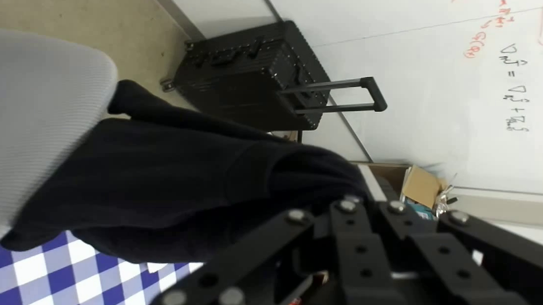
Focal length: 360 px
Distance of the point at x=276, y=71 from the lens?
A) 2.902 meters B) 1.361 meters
B
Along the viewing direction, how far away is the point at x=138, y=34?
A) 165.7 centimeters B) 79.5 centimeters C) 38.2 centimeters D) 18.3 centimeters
A
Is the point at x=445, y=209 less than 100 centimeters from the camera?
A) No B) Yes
A
